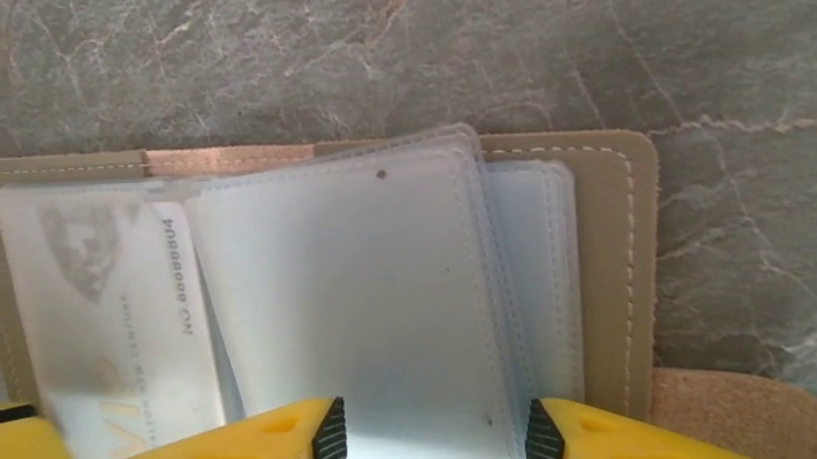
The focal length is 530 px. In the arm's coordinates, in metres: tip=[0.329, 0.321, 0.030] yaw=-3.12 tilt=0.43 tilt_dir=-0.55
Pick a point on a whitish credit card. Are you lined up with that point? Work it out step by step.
Whitish credit card: pixel (102, 264)
Going straight down, the gripper lands at: (443, 413)
Offset right in the image: about -0.085 m
Offset up in the image: about 0.020 m
Image right, in the arm's axes = (cos(yaw), sin(yaw)) = (cos(-3.12), sin(-3.12)) = (-1.000, -0.022)
Image up, in the arm's axes = (-sin(yaw), cos(yaw)) = (0.022, -1.000)
Move = offset right * image right + offset up * image up = -0.085 * (-1.000, -0.022) + 0.020 * (0.022, -1.000) = (0.085, -0.018) m
New position = tip + move = (0.329, 0.321) + (0.085, -0.018) = (0.414, 0.303) m
Distance to move = sqrt(0.085^2 + (-0.018)^2) = 0.087 m
Lined up (within 0.02 m)? 0.087 >= 0.02, so no
